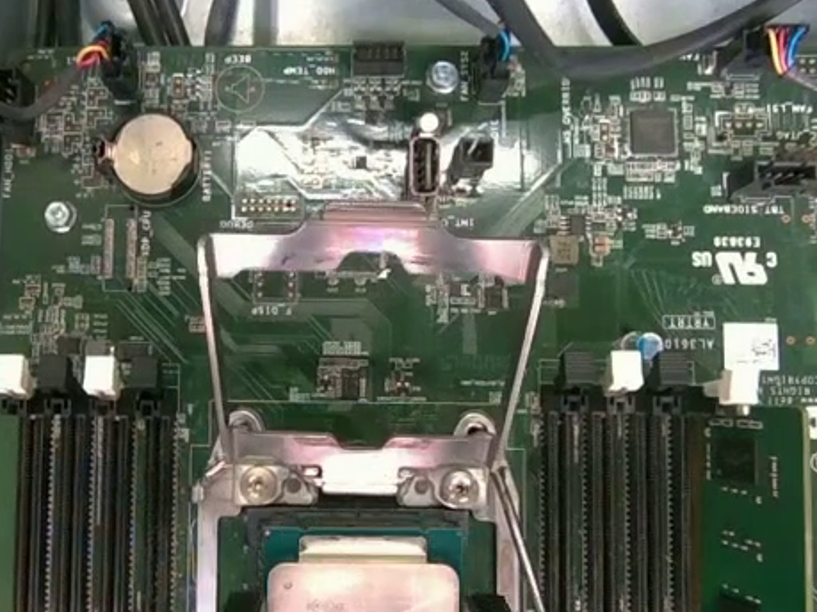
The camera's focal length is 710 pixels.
### Which way should the camera pan to push the chip at column 652, row 125 further from the centre of the view, left or right? Format: JSON
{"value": "left"}

### To slide the green circuit board at column 616, row 171 toward the centre of the photo, which side of it should you push on, left or right? Format: JSON
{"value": "right"}

